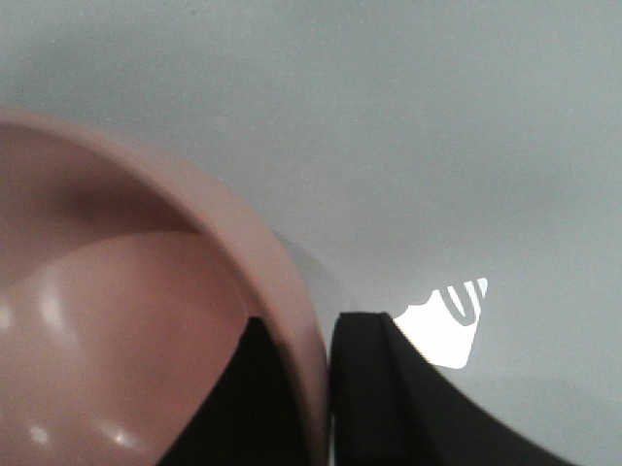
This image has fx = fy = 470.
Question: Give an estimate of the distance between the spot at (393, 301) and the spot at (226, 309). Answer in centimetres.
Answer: My estimate is 5.4cm.

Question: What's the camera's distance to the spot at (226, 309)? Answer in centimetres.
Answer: Estimated at 14.9cm.

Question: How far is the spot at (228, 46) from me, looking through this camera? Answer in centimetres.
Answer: 14.6cm, roughly.

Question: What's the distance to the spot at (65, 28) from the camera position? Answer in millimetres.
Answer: It's roughly 150mm from the lens.

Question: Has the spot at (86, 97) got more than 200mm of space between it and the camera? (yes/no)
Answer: no

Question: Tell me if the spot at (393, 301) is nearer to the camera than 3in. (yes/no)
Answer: no

